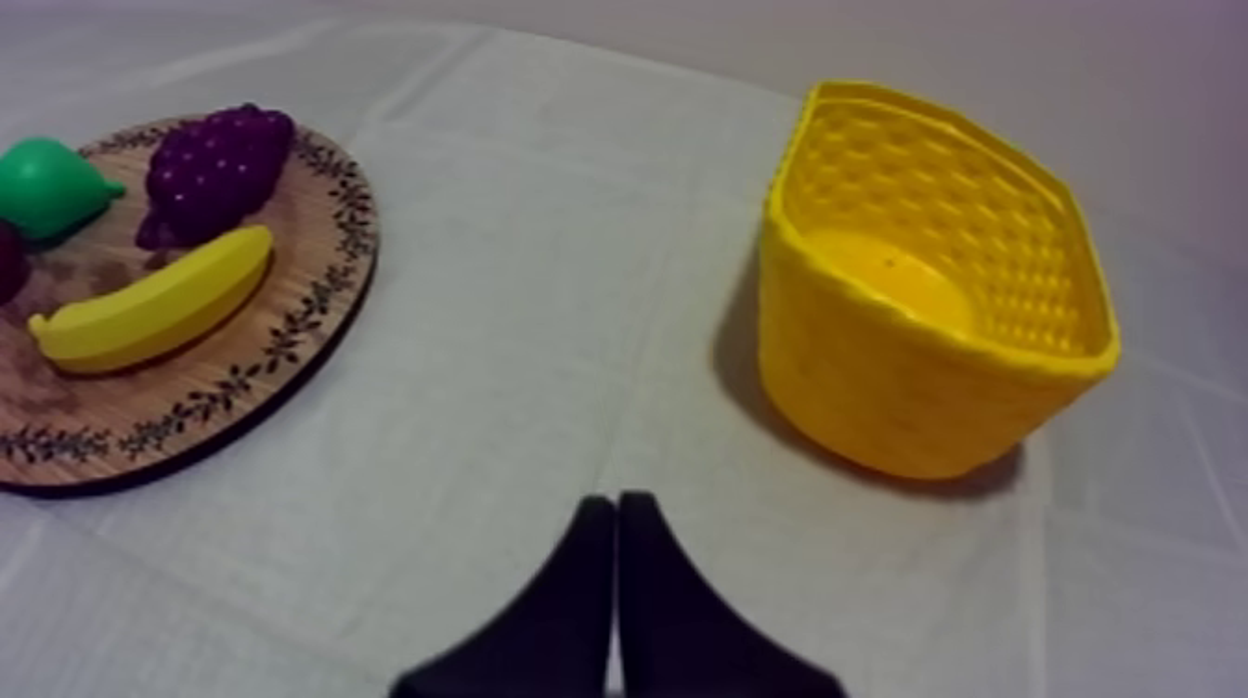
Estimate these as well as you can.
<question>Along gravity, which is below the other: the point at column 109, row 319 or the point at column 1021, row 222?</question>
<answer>The point at column 109, row 319</answer>
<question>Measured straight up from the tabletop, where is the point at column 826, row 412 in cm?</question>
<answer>3.1 centimeters</answer>
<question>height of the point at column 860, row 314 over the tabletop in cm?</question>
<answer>9.4 centimeters</answer>
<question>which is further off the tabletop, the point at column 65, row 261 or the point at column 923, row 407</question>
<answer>The point at column 923, row 407</answer>
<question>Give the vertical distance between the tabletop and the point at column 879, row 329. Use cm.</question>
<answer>9.2 centimeters</answer>
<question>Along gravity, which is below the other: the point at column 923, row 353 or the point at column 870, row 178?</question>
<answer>The point at column 870, row 178</answer>
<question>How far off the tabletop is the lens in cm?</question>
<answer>26.4 centimeters</answer>
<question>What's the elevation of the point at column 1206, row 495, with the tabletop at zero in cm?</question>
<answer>0.0 centimeters</answer>
